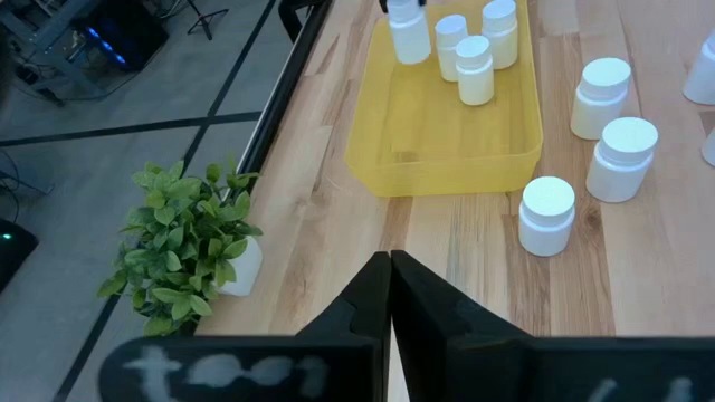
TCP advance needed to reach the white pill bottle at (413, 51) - 35.7 cm
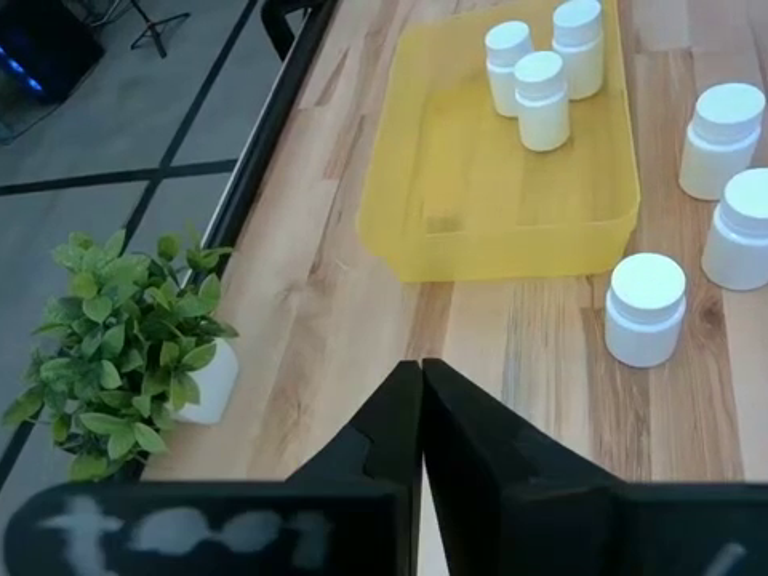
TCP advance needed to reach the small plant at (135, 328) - 19.9 cm
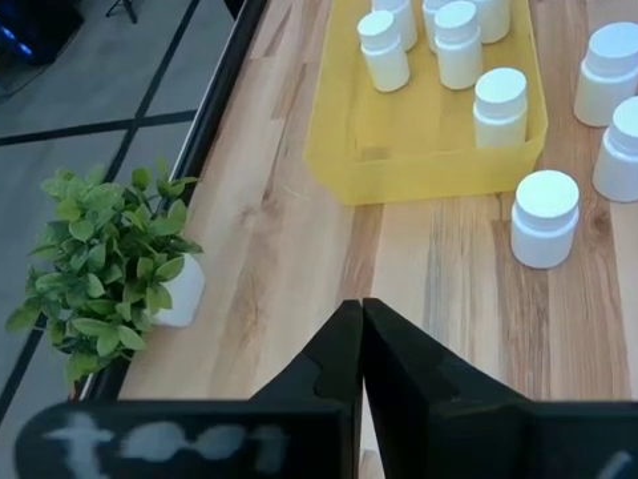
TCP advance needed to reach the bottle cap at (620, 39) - 23.6 cm
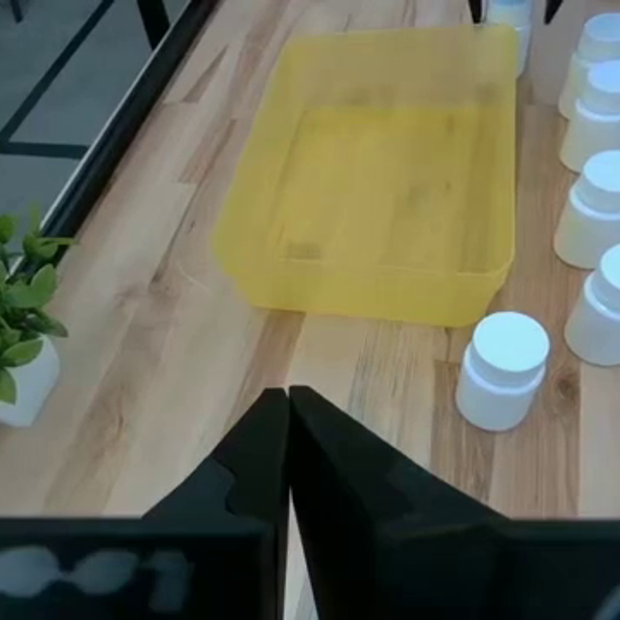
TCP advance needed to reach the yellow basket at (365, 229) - 33.2 cm
